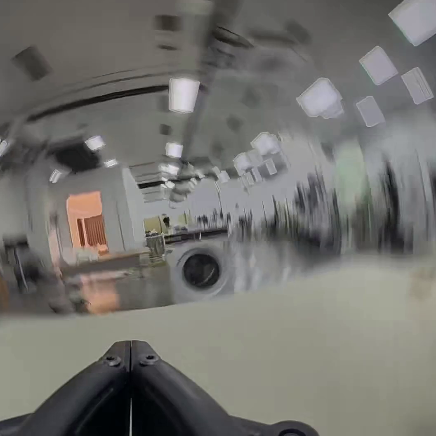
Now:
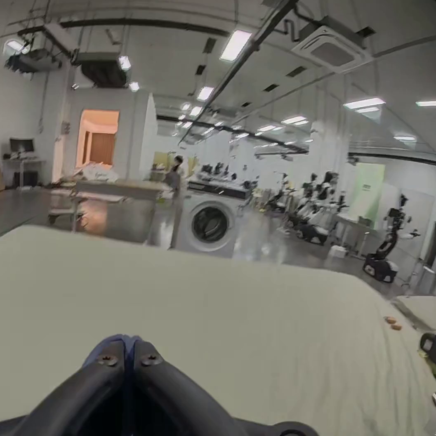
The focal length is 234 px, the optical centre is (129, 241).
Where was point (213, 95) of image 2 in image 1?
[184, 149]
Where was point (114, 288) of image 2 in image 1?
[64, 361]
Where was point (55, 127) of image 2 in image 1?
[44, 222]
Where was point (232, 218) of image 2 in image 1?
[221, 257]
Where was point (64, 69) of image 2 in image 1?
[39, 164]
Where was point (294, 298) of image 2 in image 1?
[284, 319]
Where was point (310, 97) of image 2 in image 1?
[269, 116]
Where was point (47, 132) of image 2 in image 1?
[38, 228]
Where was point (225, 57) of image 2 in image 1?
[177, 108]
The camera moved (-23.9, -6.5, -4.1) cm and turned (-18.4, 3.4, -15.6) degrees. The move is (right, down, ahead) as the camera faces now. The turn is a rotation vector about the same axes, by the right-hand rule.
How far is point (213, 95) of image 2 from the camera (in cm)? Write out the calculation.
Same point in image 1: (184, 149)
Lens distortion: too large to triangulate
Depth ≈ 649.3 cm
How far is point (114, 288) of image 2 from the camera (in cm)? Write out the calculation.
Same point in image 1: (64, 361)
Lens distortion: too large to triangulate
Depth ≈ 70.0 cm
